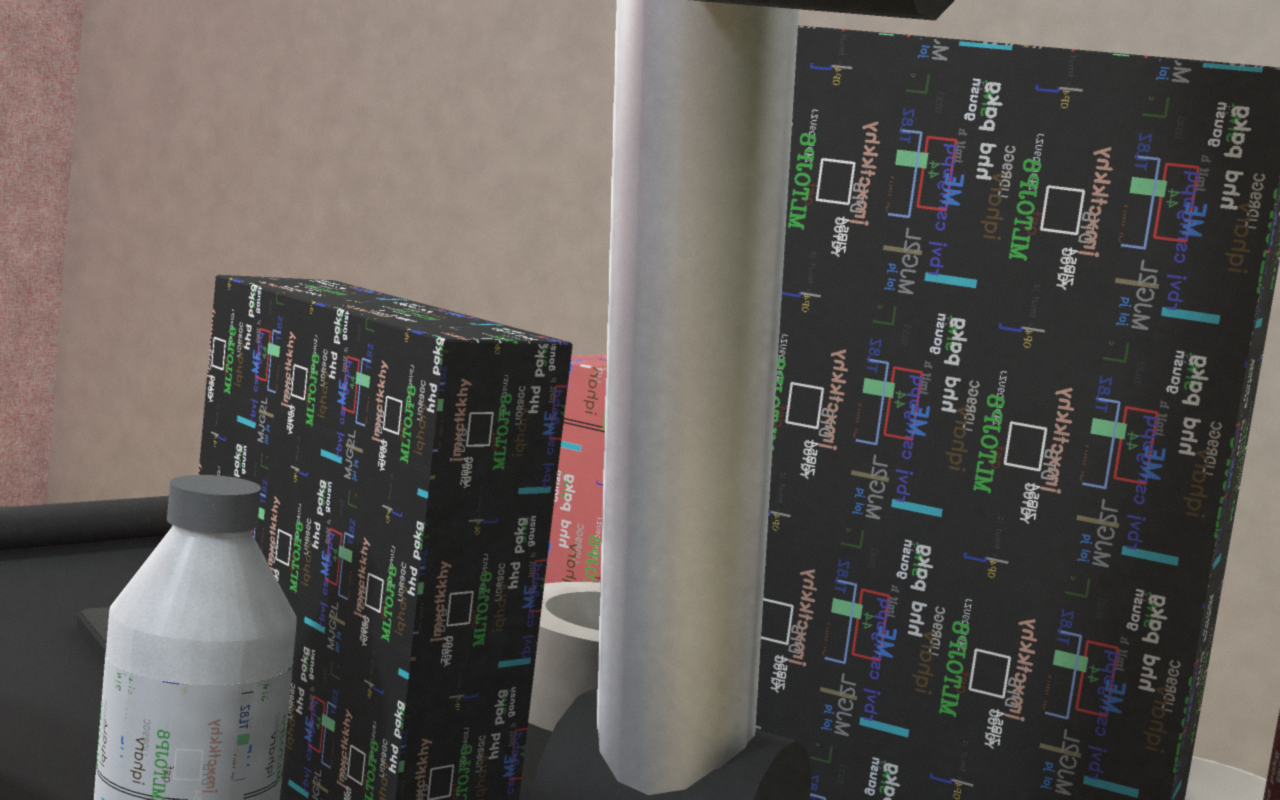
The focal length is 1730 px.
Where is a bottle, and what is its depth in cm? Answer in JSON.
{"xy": [198, 659], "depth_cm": 56.2}
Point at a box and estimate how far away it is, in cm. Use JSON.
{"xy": [393, 525], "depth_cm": 60.8}
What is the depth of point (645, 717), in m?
0.461
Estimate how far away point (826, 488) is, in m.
0.638
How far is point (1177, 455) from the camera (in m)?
0.583
